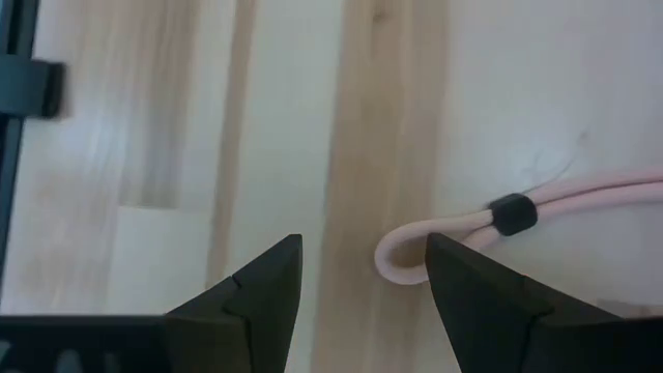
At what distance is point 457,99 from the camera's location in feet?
0.373

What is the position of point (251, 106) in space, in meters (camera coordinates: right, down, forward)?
(-0.031, -0.031, 0.127)

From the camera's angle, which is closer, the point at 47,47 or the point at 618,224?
the point at 618,224

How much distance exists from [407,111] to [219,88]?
0.073 m

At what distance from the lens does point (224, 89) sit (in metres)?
0.130

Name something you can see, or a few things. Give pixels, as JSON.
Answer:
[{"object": "pink cord", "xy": [580, 197]}]

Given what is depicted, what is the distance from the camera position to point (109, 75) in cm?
14.1

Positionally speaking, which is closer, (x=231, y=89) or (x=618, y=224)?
(x=618, y=224)

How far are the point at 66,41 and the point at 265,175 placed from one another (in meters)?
0.112

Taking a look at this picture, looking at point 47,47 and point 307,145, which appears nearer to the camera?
point 307,145

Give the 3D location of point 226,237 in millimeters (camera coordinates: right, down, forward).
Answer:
(-40, 19, 126)

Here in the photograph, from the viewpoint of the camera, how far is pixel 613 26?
0.349 feet

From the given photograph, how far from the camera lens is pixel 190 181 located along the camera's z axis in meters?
0.130

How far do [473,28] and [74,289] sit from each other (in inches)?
7.28

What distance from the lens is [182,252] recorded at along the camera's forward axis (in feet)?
0.424

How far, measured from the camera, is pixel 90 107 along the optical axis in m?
0.141

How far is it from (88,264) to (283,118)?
101 mm

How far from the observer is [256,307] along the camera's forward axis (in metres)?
0.061
